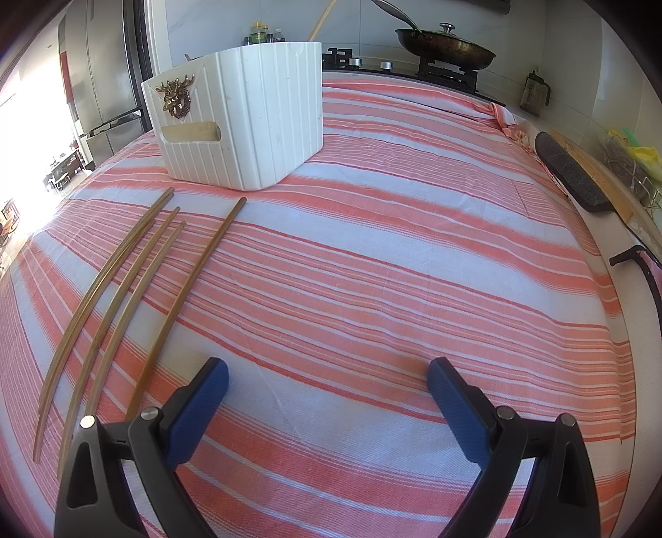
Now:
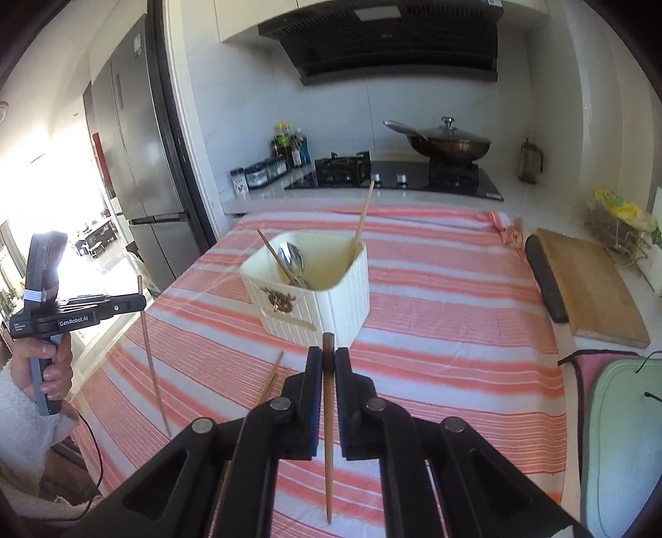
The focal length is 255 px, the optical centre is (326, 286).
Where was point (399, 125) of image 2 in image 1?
[391, 6]
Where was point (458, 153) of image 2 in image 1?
[455, 53]
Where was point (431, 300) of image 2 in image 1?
[417, 149]
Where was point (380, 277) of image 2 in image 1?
[343, 125]
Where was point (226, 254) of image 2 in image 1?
hidden
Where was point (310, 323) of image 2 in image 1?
[212, 123]
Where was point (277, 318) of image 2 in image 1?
[176, 138]
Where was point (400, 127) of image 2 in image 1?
[392, 7]
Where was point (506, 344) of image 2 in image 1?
[535, 218]
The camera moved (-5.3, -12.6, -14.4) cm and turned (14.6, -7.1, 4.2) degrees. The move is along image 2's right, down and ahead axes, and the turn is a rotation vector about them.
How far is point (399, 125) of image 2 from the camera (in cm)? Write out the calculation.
In image 1: (391, 6)
Lens distortion: too large to triangulate
Depth: about 55.9 cm
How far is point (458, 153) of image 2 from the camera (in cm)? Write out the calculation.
In image 1: (455, 53)
Lens distortion: too large to triangulate
Depth: about 65.1 cm
